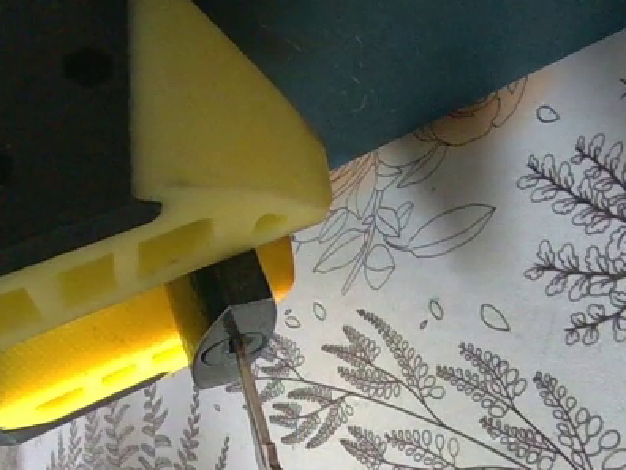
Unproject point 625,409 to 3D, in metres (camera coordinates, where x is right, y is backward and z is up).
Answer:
(0.046, -0.091, -0.026)

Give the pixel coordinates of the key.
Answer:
(260, 431)

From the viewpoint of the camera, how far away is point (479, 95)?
0.396 feet

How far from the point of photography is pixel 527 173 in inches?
4.47

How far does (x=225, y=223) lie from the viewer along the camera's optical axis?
0.262 ft

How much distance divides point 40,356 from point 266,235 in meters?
0.044

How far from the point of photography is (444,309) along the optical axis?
0.120 meters

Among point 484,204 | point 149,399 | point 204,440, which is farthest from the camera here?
point 149,399

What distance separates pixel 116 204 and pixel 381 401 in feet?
0.265

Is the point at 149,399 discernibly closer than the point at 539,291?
No

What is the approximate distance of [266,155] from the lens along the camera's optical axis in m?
0.085

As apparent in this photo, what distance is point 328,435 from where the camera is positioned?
0.137 metres

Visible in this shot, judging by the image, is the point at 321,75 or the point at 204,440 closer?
the point at 321,75

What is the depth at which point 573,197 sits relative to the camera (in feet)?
0.347

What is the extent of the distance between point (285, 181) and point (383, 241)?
0.178 feet

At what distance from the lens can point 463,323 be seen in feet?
0.382

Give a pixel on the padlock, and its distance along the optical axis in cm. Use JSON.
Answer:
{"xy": [231, 336], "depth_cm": 9.3}

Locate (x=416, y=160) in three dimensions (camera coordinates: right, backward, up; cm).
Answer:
(2.2, -13.5, 1.6)

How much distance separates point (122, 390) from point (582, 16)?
4.09 inches
